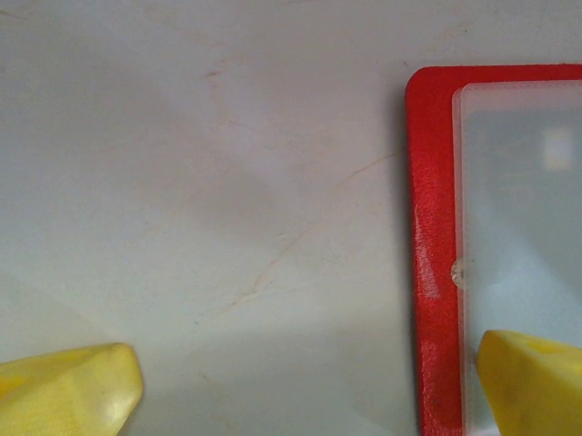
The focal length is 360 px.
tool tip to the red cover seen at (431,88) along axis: 32 millimetres
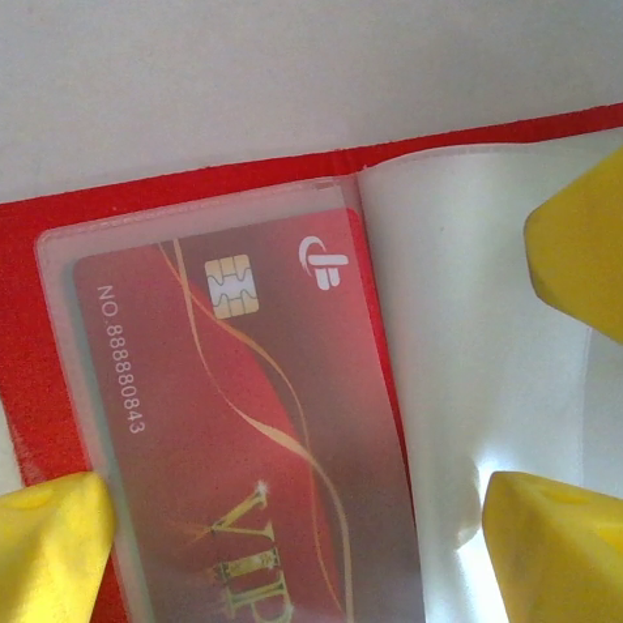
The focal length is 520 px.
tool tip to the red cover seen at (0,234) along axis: 21 millimetres
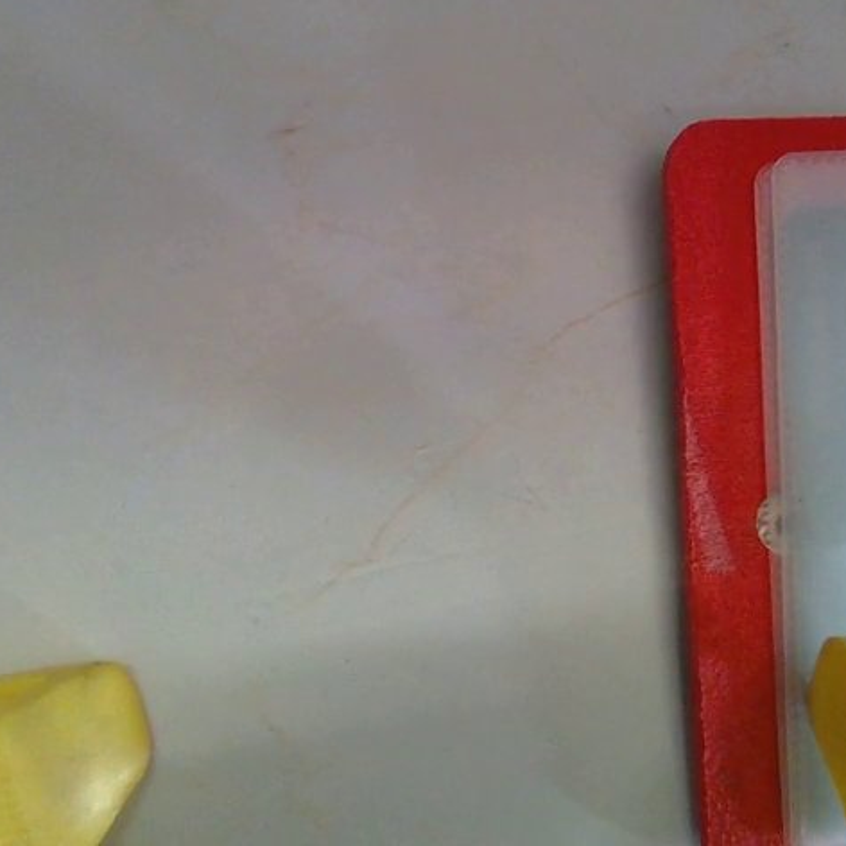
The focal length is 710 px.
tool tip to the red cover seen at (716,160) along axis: 32 millimetres
